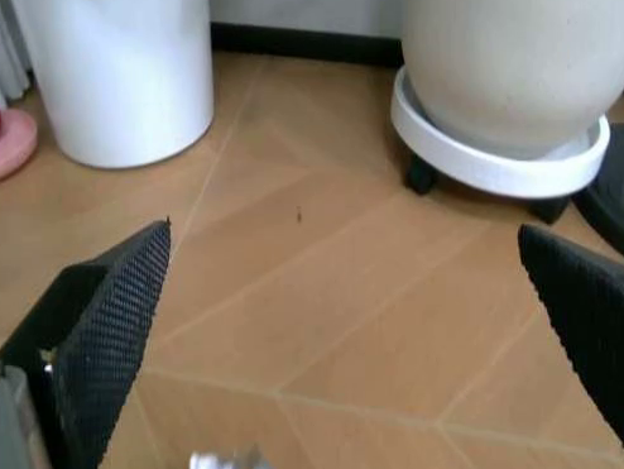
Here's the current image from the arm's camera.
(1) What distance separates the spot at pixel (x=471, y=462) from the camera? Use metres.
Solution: About 0.467 metres
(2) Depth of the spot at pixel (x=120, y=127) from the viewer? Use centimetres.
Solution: About 74.2 centimetres
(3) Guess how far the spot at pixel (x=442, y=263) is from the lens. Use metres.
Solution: About 0.661 metres
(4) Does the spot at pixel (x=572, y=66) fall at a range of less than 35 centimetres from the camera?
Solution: No
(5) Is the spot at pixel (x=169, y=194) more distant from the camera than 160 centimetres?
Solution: No
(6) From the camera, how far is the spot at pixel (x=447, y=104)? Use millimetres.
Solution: About 677 millimetres
